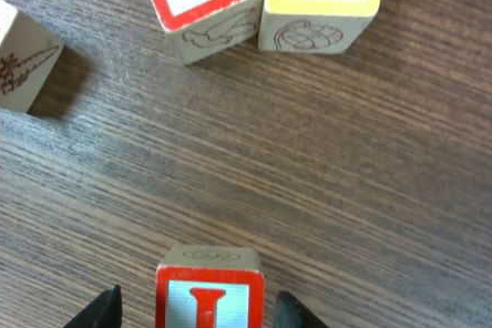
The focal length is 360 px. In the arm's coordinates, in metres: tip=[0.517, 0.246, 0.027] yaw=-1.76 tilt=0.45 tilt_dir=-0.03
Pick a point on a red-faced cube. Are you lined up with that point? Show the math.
Red-faced cube: pixel (208, 276)
Going straight down, the gripper lands at: (196, 308)
Error right in the image ≈ 0.003 m
Error up in the image ≈ 0.010 m
Image right, in the arm's axes = (cos(yaw), sin(yaw)) = (cos(-1.76), sin(-1.76)) = (-0.188, -0.982)
Image up, in the arm's axes = (-sin(yaw), cos(yaw)) = (0.982, -0.188)
Move = error right × image right + error up × image up = 0.003 × (-0.188, -0.982) + 0.010 × (0.982, -0.188) = (0.009, -0.005) m
Target = tip + move = (0.517, 0.246) + (0.009, -0.005) = (0.526, 0.241) m
Length of the move = √(0.009² + (-0.005)²) = 0.010 m
Lined up (within 0.02 m)? 0.010 < 0.02, so yes
